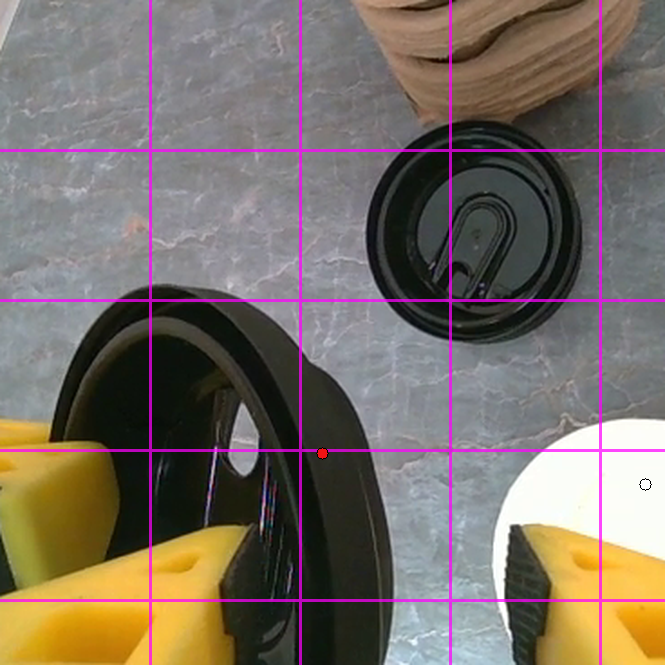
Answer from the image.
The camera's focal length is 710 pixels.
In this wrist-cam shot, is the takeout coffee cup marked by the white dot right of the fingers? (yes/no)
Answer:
Yes.
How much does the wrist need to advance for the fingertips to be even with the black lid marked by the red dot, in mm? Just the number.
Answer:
5
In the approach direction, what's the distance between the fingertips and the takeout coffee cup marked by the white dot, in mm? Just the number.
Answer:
88
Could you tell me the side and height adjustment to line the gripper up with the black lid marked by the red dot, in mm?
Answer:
left: 8; up: 13
